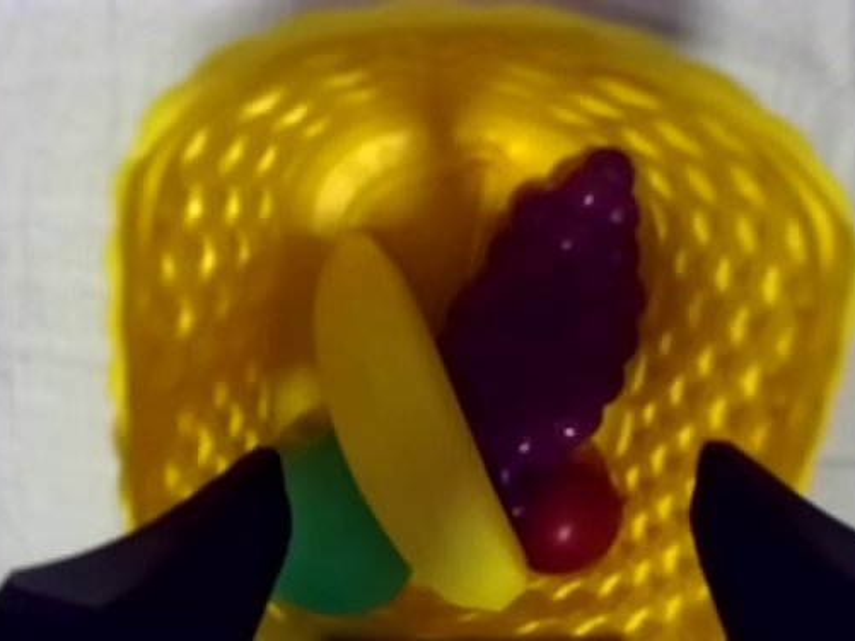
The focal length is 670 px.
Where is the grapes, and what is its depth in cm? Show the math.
Pixel: (558, 324)
Edges: (479, 271), (627, 359)
Span in the image = √((627 - 479)² + (359 - 271)²) = 172 px
Physical span ≈ 5.5 cm
Depth = focal length × physical span / span in the image = 670 × 5.5 / 172 = 21.4 cm
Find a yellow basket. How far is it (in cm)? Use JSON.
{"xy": [197, 256], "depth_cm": 15.3}
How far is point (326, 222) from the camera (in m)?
0.222
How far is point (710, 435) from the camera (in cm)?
21.3
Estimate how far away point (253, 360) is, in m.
0.200
